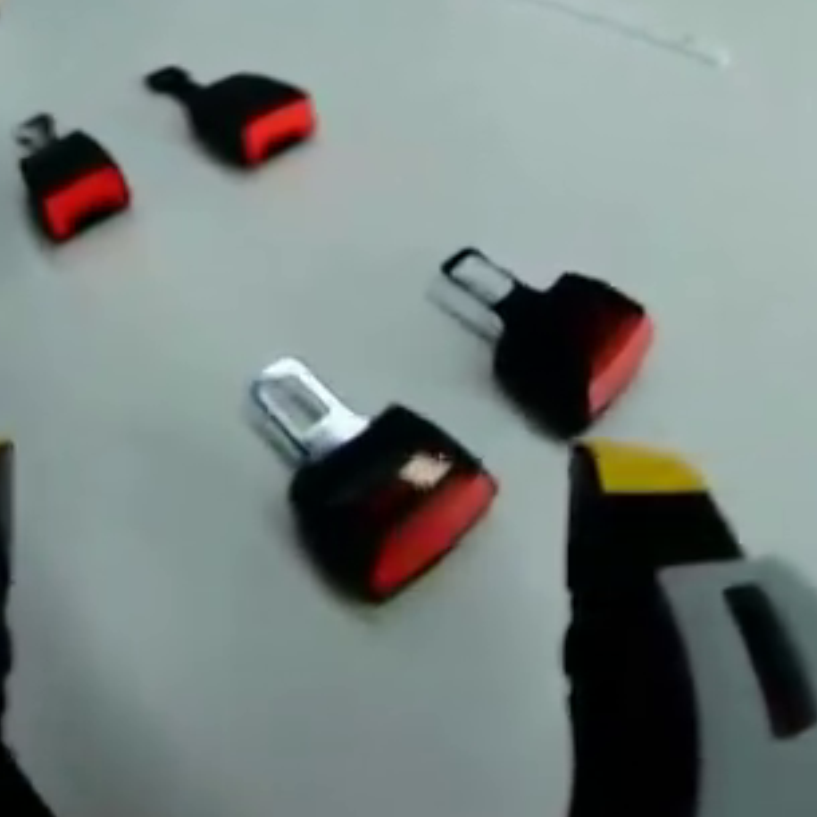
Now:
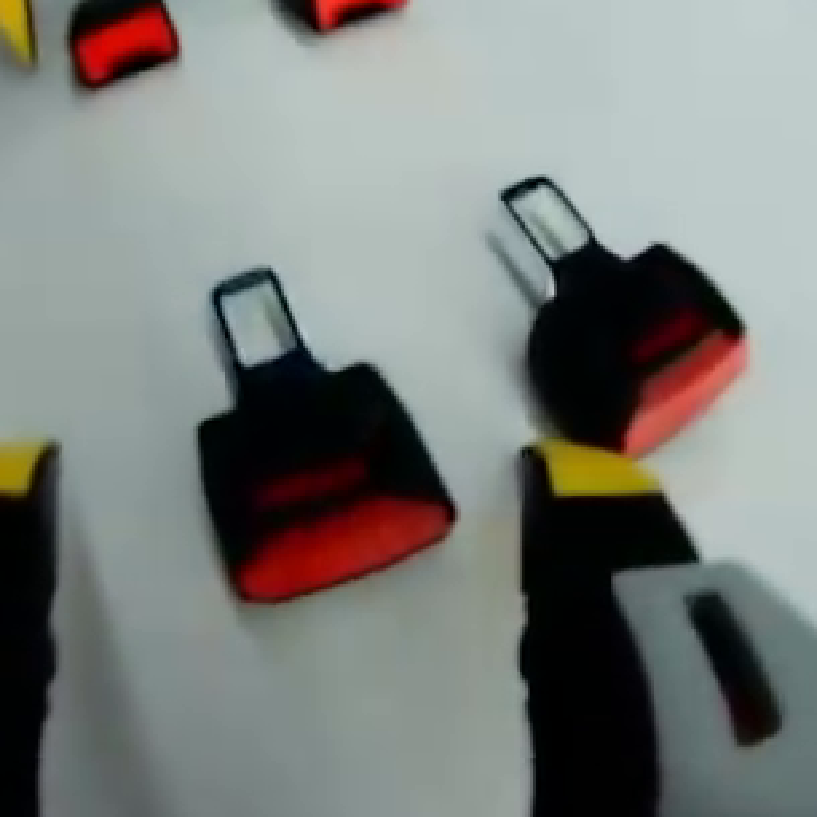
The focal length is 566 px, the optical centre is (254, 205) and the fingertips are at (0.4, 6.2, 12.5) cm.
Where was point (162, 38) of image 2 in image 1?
[114, 190]
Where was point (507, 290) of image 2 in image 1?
[462, 335]
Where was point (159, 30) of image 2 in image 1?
[111, 183]
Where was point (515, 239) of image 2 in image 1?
[457, 297]
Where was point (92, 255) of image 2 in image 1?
[116, 386]
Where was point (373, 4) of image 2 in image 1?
[291, 136]
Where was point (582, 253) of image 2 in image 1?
[513, 294]
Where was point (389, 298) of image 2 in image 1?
[373, 362]
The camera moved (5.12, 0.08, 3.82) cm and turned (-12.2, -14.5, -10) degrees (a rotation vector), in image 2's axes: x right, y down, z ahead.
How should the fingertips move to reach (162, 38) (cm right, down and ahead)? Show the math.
Match in image 1: (114, 190)
Lens distortion: small
Without the rotation = (114, 190) rotated by (12.2, 14.5, 10) degrees = (273, 57)
Disparity in x = 273 - 162 = 111 px
Pixels from centre = 273 - 254 = 19 px
Depth = (focal length · move right - pixels from centre · move ahead) / disparity = (566 · 5.12 - 19 · 3.82) / 111 = (2897.92 - 72.58) / 111 = 2825.34 / 111 = 25.5 cm
Right of the camera ≈ -4.3 cm
Down from the camera ≈ -7.8 cm
From the fingertips = (right, down, depth) - fingertips = (-4.3, -7.8, 25.5) - (0.4, 6.2, 12.5) = (-4.7, -14.0, 13.0) cm
Would closing now pinch that exact spot? no
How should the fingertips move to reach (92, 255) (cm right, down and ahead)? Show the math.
Match in image 1: (116, 386)
Lens distortion: small
Without the rotation = (116, 386) rotated by (12.2, 14.5, 10) degrees = (247, 244)
Disparity in x = 247 - 92 = 155 px
Pixels from centre = 247 - 254 = -7 px
Depth = (focal length · move right - pixels from centre · move ahead) / disparity = (566 · 5.12 - (-7) · 3.82) / 155 = (2897.92 - (-26.74)) / 155 = 2924.66 / 155 = 18.9 cm
Right of the camera ≈ -5.6 cm
Down from the camera ≈ 1.7 cm
From the fingertips = (right, down, depth) - fingertips = (-5.6, 1.7, 18.9) - (0.4, 6.2, 12.5) = (-6.0, -4.5, 6.4) cm
Would closing now pinch that exact spot? no
